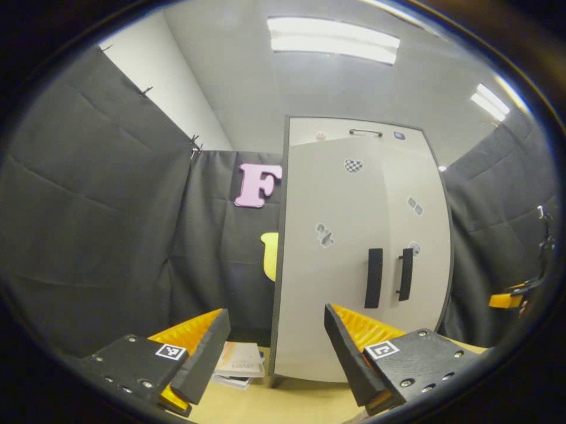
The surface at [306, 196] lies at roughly 19.2 in from the camera.
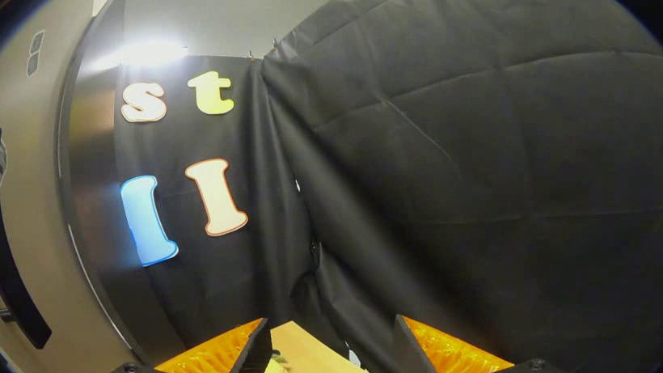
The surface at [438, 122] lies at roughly 20.4 in from the camera.
